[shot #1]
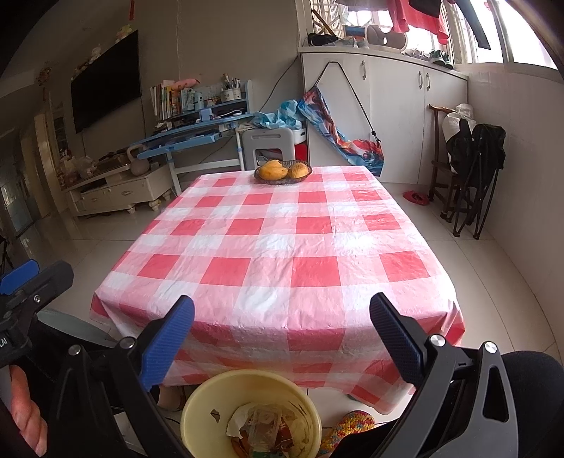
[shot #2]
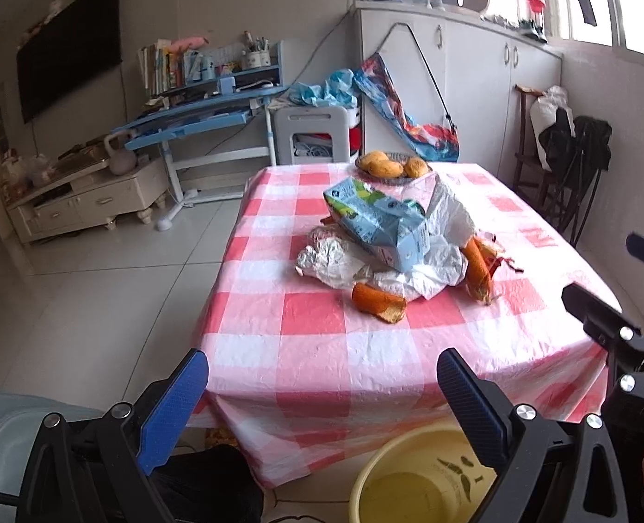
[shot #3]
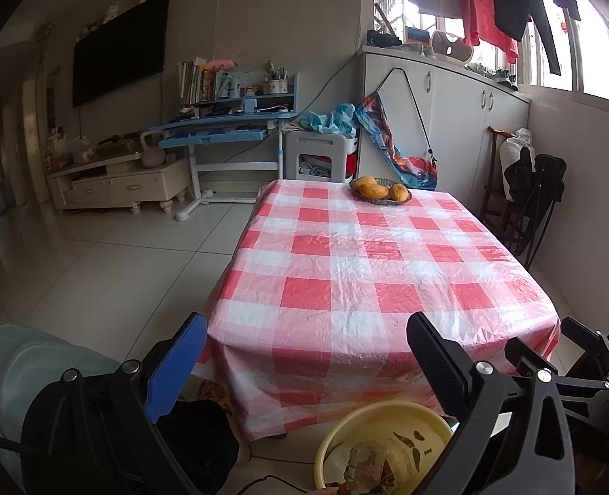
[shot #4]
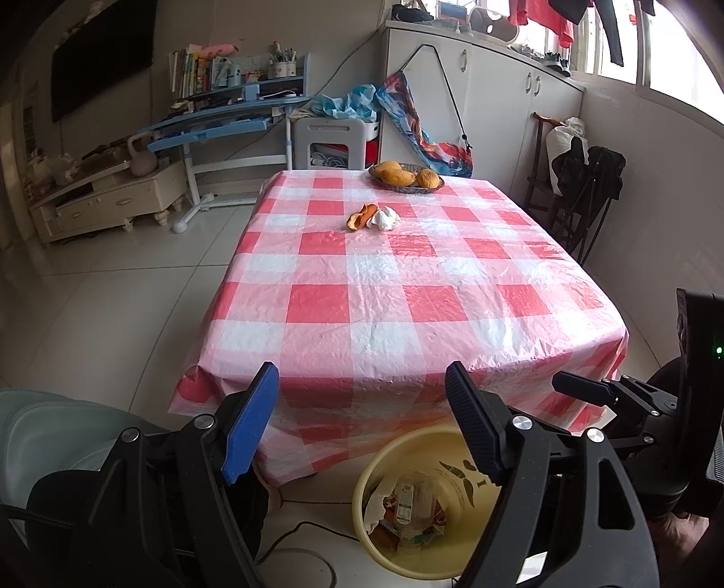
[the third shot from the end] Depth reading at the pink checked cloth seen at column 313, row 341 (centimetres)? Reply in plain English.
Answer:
It's about 22.9cm away.
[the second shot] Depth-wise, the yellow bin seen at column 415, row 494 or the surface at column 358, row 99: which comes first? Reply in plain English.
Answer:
The yellow bin seen at column 415, row 494 is in front.
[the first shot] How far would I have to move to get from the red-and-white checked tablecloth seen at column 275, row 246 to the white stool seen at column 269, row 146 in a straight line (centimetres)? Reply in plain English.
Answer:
Close to 109.5cm.
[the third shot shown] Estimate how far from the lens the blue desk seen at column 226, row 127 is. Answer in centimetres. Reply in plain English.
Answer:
103.7cm.
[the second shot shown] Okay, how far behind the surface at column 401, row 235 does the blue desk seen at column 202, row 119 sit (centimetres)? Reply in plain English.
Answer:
Depth difference is 69.7cm.
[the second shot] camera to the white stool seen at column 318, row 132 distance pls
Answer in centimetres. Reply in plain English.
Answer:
It's 120.5cm away.
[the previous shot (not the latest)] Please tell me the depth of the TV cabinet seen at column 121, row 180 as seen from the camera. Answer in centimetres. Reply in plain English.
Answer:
I'd say 131.2cm.
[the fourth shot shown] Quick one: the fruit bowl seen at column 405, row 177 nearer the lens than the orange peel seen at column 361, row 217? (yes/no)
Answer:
no
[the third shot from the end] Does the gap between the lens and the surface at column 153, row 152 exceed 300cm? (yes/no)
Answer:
no
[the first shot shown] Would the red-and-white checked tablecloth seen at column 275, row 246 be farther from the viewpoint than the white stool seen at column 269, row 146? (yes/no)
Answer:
no
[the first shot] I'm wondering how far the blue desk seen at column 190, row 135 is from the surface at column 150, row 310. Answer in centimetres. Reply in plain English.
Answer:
That's roughly 114.0cm.
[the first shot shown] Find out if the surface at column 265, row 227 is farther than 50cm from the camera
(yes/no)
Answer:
no
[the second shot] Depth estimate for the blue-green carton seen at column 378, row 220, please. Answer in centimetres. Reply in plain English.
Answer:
I'd estimate 28.1cm.
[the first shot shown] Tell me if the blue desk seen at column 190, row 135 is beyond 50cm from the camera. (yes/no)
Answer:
yes
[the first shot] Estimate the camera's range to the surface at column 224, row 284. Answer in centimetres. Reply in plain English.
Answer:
Close to 24.4cm.
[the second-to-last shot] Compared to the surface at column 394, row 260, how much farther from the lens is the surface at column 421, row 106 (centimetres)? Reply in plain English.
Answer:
75.1cm more distance.
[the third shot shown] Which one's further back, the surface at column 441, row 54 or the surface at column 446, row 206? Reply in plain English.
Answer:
the surface at column 441, row 54
